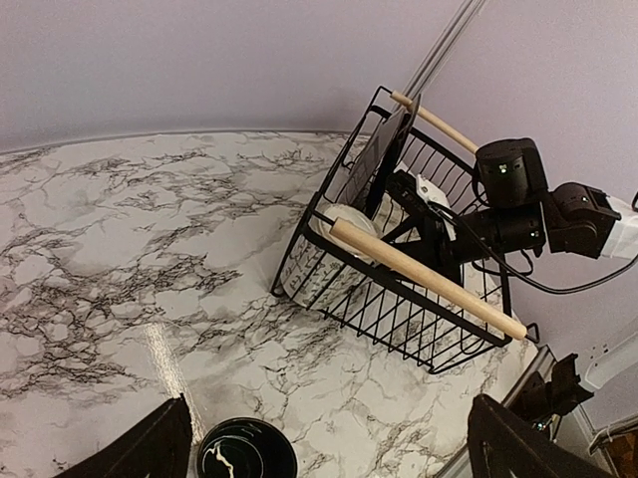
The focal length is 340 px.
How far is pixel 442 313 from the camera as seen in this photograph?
0.361 meters

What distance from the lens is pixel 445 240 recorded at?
35.2cm

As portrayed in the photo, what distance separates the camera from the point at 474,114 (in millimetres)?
733

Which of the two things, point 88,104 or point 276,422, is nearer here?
point 276,422

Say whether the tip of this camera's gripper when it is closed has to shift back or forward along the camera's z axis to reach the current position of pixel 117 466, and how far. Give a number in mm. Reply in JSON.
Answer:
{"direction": "back", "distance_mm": 39}

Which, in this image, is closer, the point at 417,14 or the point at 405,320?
the point at 405,320

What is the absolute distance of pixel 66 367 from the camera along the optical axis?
27.7 centimetres

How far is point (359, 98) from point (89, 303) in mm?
724

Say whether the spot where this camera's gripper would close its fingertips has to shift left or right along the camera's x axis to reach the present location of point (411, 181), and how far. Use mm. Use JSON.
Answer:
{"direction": "right", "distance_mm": 87}

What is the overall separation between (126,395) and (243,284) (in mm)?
215

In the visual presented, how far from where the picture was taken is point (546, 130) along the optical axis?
23.62 inches

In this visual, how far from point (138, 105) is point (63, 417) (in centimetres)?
49.9

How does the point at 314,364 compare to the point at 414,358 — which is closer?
the point at 314,364

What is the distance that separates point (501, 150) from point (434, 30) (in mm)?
581

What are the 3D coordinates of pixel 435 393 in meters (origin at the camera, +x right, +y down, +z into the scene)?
(0.169, 0.228, 0.466)

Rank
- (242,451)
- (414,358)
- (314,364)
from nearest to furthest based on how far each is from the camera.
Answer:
(242,451)
(314,364)
(414,358)

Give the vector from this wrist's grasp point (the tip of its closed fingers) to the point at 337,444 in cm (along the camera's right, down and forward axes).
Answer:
(1.4, 18.9, 26.9)

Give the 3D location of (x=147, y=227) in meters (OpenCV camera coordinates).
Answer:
(-0.252, -0.026, 0.430)

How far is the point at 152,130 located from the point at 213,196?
0.204 m

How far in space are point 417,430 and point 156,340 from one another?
1.199 ft

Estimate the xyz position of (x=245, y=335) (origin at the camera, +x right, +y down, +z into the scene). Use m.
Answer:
(-0.100, 0.112, 0.404)

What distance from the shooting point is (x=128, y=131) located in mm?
522

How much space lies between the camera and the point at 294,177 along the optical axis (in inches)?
24.98

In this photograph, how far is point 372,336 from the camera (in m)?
0.461

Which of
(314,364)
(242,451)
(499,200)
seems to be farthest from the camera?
(314,364)

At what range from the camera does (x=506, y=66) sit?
63.3 centimetres

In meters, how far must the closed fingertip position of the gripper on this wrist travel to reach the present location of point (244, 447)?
0.258
